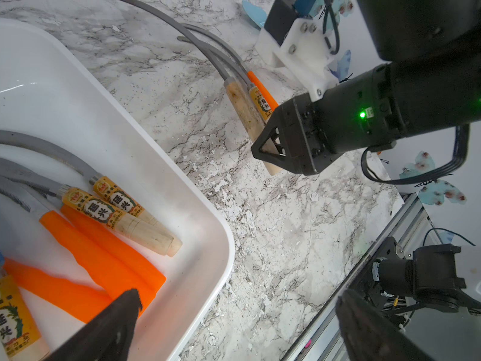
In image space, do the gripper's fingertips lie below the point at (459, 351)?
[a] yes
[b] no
b
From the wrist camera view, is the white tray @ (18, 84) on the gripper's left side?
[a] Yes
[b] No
a
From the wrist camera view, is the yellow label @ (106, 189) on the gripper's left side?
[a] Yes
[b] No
a
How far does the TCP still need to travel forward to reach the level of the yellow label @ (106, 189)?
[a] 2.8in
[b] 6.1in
b
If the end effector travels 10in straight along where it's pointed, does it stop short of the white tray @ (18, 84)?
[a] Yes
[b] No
b
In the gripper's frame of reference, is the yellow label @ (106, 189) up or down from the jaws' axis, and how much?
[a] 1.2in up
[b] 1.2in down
b
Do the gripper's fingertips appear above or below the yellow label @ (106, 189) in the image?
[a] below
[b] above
a
